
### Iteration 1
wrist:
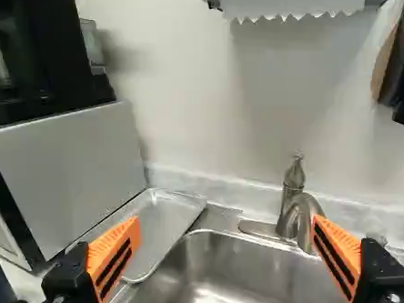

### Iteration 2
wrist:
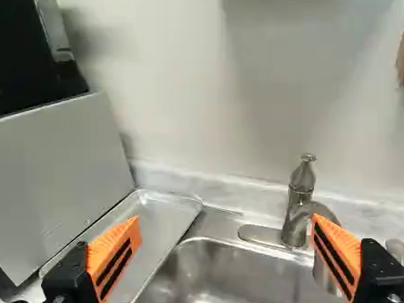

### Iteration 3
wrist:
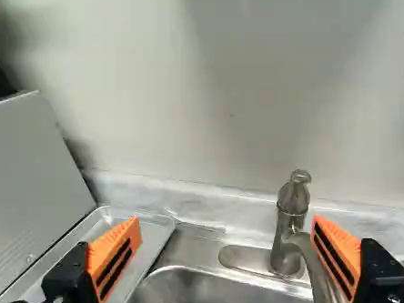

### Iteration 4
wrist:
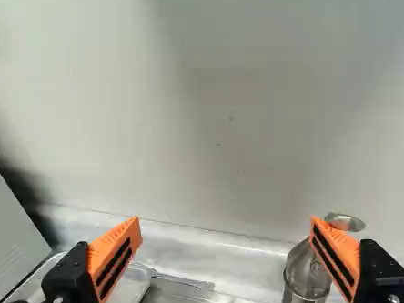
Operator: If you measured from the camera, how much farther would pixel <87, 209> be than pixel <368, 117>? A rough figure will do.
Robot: 25cm
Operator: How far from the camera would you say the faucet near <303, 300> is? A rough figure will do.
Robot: 20cm
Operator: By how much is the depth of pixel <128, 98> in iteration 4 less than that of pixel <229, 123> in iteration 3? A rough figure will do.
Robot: 10cm
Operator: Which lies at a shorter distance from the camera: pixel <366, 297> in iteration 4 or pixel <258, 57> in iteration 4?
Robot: pixel <366, 297> in iteration 4
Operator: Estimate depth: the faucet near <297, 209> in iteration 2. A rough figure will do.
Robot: 39cm
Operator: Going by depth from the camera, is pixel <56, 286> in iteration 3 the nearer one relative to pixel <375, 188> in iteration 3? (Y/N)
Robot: Y
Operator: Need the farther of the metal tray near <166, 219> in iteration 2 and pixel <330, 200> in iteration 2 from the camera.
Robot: the metal tray near <166, 219> in iteration 2
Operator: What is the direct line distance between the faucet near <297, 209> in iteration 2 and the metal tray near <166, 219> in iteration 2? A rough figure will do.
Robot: 35cm
